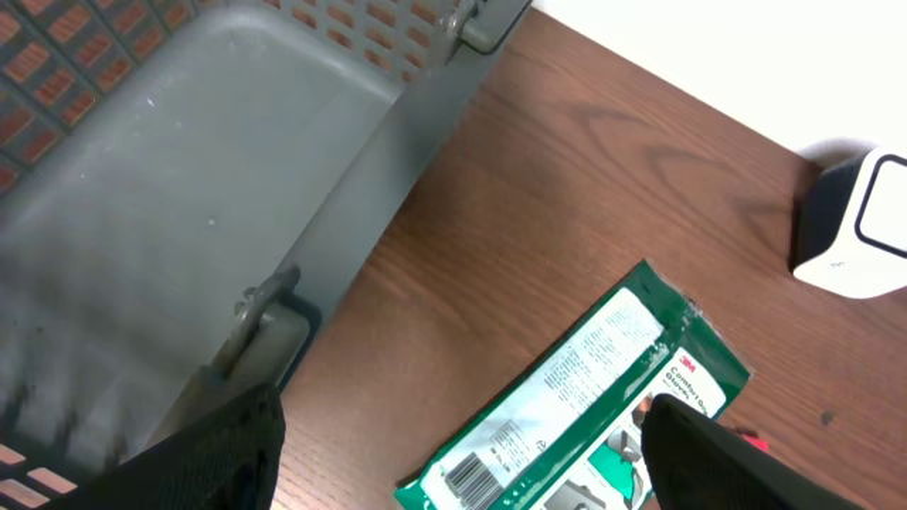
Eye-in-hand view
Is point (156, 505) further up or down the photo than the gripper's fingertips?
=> down
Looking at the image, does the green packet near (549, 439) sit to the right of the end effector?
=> yes
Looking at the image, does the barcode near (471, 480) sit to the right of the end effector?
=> yes
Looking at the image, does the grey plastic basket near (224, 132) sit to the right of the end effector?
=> no
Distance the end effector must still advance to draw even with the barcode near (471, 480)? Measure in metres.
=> ~0.164 metres
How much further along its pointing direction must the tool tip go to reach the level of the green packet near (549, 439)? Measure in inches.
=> ~7.5 inches
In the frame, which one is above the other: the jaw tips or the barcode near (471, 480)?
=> the jaw tips
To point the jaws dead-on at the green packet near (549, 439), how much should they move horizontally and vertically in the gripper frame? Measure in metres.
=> right by 0.072 metres, down by 0.217 metres
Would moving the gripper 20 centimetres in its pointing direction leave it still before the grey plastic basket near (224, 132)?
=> yes
